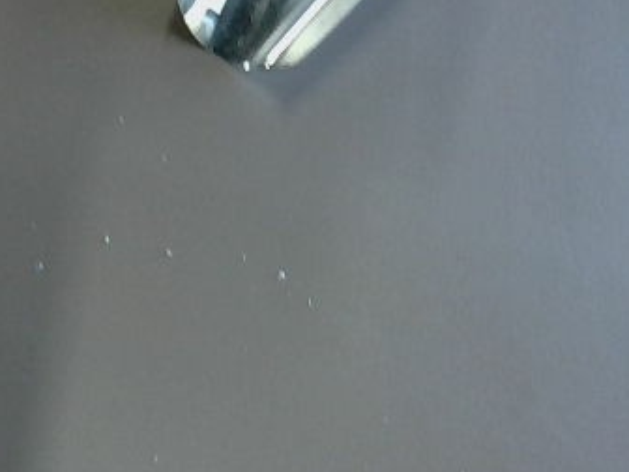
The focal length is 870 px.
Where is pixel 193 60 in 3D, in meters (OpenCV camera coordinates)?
(-0.055, -0.080, 0.387)

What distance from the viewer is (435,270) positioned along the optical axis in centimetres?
40.5

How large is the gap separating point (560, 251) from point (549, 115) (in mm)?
63

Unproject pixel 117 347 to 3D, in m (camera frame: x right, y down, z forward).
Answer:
(-0.087, 0.050, 0.380)

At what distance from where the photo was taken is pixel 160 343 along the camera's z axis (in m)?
0.38

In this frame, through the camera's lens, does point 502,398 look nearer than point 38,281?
No

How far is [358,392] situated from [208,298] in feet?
0.26

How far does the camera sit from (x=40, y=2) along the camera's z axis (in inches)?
14.78

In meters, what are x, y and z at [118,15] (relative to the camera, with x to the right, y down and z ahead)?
(-0.089, -0.100, 0.382)

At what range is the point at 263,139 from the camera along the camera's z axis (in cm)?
39.2

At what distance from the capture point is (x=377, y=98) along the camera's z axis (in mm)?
401

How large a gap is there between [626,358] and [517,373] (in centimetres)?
5.1

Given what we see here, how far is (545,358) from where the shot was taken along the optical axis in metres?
0.41

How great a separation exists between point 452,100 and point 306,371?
0.462 feet

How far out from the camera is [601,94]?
0.42 meters

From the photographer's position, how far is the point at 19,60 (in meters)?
0.37

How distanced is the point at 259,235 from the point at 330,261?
0.03m

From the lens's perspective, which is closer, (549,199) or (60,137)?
(60,137)

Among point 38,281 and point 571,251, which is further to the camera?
point 571,251

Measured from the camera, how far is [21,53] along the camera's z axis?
374 mm

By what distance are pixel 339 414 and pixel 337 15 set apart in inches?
6.97
